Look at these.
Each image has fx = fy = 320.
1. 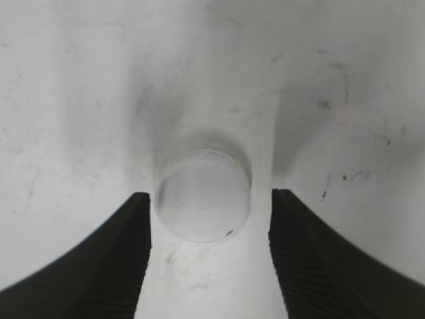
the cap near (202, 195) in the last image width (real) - 39 millimetres
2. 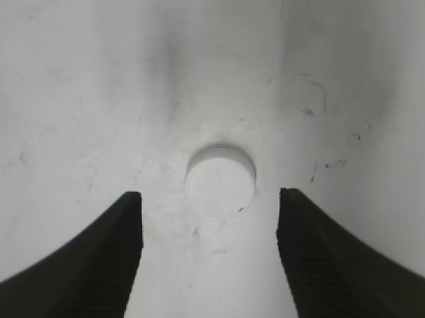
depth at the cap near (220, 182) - 172 millimetres
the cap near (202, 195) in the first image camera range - 128 millimetres
